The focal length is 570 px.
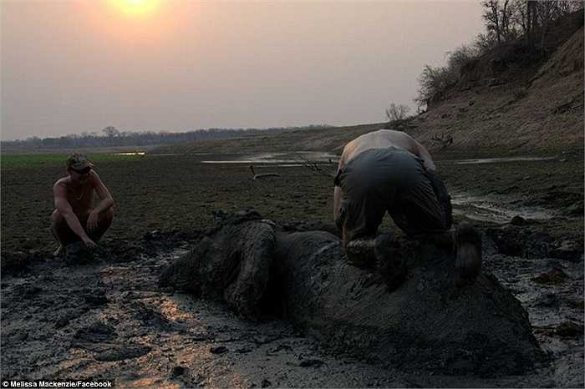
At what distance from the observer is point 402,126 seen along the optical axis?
37969 mm

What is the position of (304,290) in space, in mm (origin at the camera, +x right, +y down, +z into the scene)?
(94, 743, 4445)

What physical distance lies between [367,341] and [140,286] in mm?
3350

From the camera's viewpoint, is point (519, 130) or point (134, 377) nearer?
point (134, 377)

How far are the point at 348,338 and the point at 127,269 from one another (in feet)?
13.6

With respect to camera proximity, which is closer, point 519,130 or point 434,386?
point 434,386

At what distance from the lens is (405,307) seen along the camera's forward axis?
3492 mm

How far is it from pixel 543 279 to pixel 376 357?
9.35 ft

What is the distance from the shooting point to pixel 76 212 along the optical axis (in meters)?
7.87

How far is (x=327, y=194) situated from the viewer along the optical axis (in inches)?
581

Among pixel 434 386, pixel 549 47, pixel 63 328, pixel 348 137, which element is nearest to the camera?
pixel 434 386

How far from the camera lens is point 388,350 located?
3.52m

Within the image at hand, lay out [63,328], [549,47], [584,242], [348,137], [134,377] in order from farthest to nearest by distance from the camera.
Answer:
[348,137] > [549,47] > [584,242] > [63,328] > [134,377]

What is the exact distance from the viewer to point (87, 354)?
14.0 ft

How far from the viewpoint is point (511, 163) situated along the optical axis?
18.1m

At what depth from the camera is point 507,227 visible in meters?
8.17

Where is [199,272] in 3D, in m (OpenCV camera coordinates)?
(-0.94, 0.79, 5.77)

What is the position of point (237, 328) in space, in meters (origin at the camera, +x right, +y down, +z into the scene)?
(-0.45, 1.11, 4.75)

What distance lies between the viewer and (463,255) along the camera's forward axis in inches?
129

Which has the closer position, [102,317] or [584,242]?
[102,317]

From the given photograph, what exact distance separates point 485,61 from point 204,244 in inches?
1495

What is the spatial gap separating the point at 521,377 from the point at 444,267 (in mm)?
744

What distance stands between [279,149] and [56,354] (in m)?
55.0
